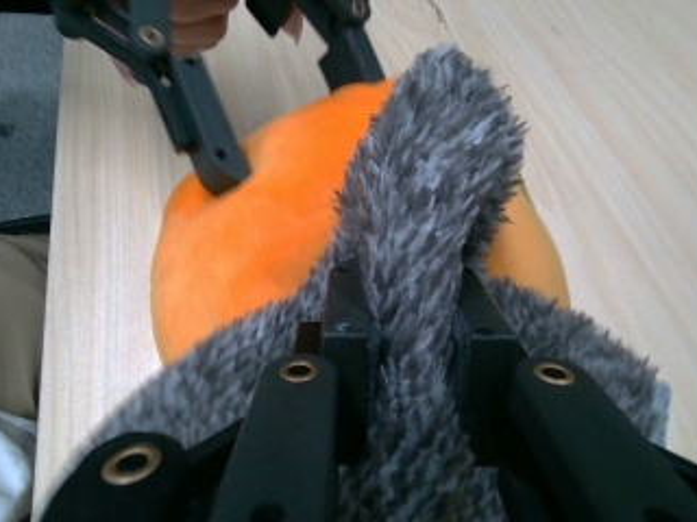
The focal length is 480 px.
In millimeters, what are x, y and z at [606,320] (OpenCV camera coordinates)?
(123, 29, 225)

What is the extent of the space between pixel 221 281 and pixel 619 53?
36.0 centimetres

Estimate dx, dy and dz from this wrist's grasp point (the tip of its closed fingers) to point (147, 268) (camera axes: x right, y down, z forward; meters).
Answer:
(-0.106, -0.003, 0.115)

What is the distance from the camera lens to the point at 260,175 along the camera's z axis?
4.85 inches

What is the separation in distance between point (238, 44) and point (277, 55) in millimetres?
29

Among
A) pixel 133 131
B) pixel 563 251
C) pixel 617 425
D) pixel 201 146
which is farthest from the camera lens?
pixel 133 131

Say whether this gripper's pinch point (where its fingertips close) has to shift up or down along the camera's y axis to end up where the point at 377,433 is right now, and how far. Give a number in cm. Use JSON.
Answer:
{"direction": "down", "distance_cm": 2.0}

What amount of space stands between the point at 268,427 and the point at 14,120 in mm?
1445

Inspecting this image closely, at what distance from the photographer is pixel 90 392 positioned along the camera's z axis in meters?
0.195

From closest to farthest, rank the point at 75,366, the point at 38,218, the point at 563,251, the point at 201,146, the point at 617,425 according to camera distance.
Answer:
the point at 617,425
the point at 201,146
the point at 75,366
the point at 563,251
the point at 38,218

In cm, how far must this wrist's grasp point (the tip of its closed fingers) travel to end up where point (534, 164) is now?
20.3

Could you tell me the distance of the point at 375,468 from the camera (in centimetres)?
7.0

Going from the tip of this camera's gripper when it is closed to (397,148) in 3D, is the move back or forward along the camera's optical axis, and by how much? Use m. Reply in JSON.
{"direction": "back", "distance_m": 0.023}

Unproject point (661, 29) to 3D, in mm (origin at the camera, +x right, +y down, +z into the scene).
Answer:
(241, -179, 361)

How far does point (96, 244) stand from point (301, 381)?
0.205m

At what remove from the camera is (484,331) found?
7.2cm

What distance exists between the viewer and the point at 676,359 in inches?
8.49

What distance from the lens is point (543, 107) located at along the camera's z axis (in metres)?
0.305

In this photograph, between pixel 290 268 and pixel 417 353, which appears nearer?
pixel 417 353

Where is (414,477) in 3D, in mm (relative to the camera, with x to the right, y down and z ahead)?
(10, 31, 68)

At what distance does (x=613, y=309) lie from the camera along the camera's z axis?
228 millimetres

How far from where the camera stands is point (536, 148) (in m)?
0.284

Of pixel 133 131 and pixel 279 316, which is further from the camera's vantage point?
pixel 133 131

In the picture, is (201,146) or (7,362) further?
(7,362)

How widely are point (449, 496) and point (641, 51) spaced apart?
1.278ft

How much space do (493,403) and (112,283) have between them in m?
0.201

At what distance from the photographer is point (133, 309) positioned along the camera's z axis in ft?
0.707
